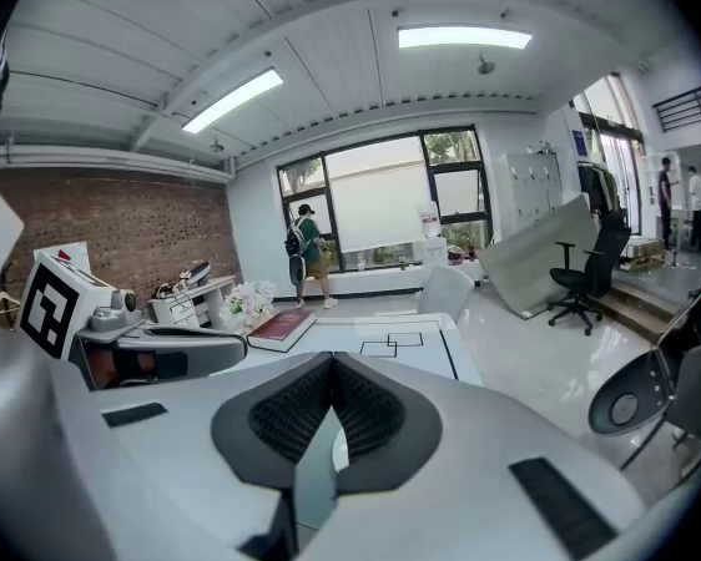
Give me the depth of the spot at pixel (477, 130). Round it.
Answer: The spot at pixel (477, 130) appears at a camera distance of 85 in.
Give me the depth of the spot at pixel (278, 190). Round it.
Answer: The spot at pixel (278, 190) appears at a camera distance of 123 in.
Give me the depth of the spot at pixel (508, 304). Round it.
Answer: The spot at pixel (508, 304) appears at a camera distance of 72 in.
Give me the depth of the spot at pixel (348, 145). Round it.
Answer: The spot at pixel (348, 145) appears at a camera distance of 108 in.
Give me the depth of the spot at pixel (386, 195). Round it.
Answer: The spot at pixel (386, 195) appears at a camera distance of 114 in.
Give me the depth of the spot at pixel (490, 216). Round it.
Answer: The spot at pixel (490, 216) appears at a camera distance of 102 in.
